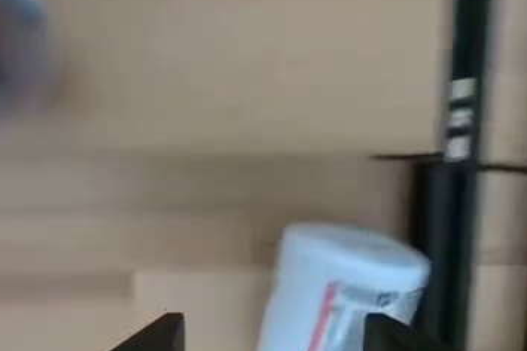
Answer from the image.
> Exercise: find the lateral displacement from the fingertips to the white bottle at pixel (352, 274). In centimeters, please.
Right 2.6 cm.
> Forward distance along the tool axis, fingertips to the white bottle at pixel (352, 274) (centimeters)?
4.2 cm.
